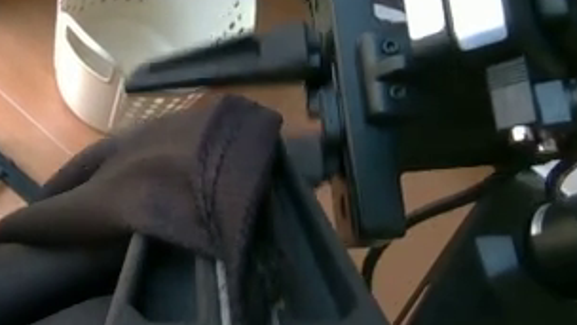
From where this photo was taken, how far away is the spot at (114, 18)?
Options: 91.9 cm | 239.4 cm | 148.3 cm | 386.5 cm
148.3 cm
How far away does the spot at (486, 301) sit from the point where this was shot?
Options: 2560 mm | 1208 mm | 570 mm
570 mm
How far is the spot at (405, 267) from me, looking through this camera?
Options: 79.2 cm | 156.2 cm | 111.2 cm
156.2 cm
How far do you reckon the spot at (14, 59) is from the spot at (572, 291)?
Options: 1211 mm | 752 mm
1211 mm
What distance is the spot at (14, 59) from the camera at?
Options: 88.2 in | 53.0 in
53.0 in
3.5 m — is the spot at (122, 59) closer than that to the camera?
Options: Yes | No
Yes
